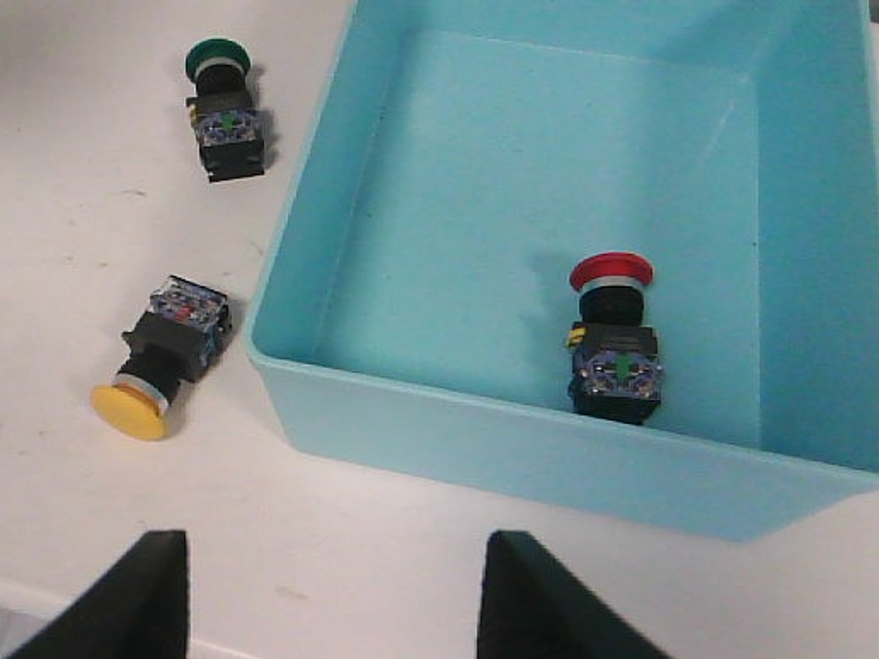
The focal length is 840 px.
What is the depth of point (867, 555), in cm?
38.5
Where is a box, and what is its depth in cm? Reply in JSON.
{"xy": [503, 140], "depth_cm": 49.3}
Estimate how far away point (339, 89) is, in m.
0.395
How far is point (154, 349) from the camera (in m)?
0.405
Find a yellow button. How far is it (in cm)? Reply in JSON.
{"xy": [125, 407], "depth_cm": 39.3}
